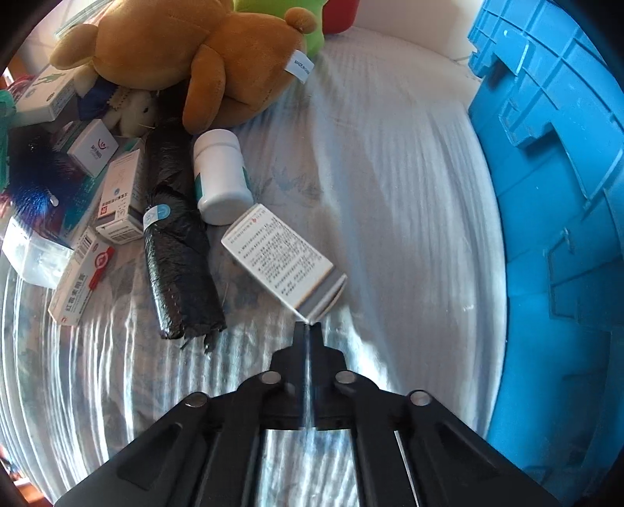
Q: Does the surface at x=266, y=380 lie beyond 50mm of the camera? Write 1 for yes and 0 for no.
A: 1
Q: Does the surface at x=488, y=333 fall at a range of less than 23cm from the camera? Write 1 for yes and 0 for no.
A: 1
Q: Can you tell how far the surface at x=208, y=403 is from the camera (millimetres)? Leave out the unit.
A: 60
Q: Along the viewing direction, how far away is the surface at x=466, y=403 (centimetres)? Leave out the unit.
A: 12.2
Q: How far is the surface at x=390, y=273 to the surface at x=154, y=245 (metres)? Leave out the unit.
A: 0.144
